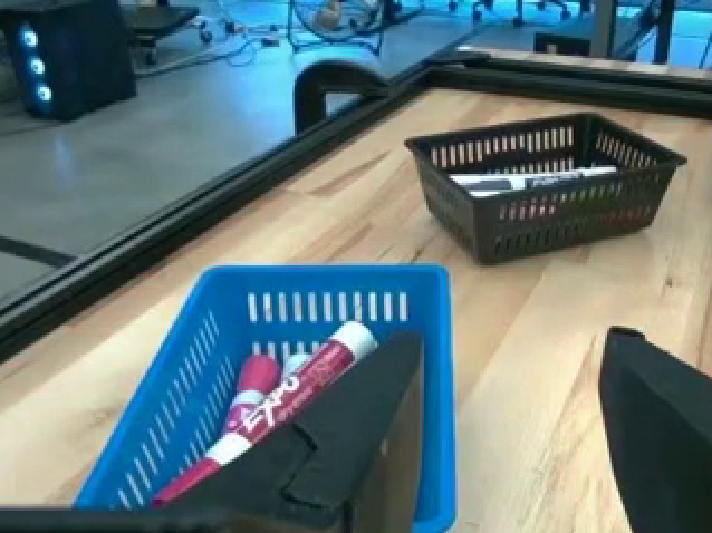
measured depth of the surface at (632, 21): 89.4 inches
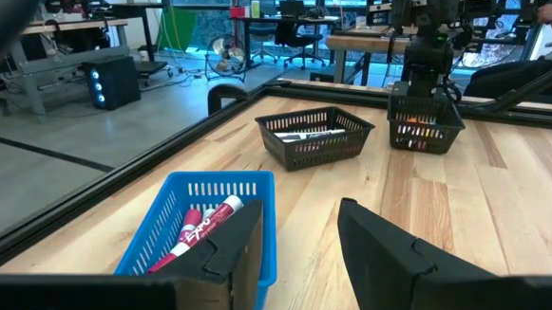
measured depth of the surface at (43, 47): 126.2 inches
